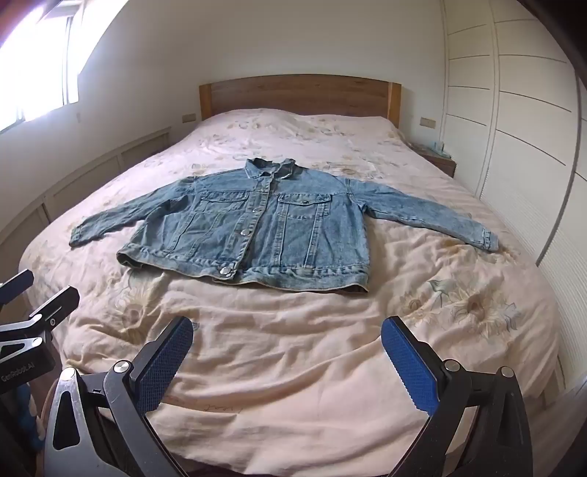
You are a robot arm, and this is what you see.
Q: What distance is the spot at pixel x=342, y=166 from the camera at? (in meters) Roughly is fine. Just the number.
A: 0.78
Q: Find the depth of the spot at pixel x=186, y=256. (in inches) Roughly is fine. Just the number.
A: 15
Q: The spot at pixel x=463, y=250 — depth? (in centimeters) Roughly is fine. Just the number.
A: 40
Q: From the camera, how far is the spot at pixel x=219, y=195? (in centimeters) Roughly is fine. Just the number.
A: 59
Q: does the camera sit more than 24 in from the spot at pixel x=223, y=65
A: Yes.
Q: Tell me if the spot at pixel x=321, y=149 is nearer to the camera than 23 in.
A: No.
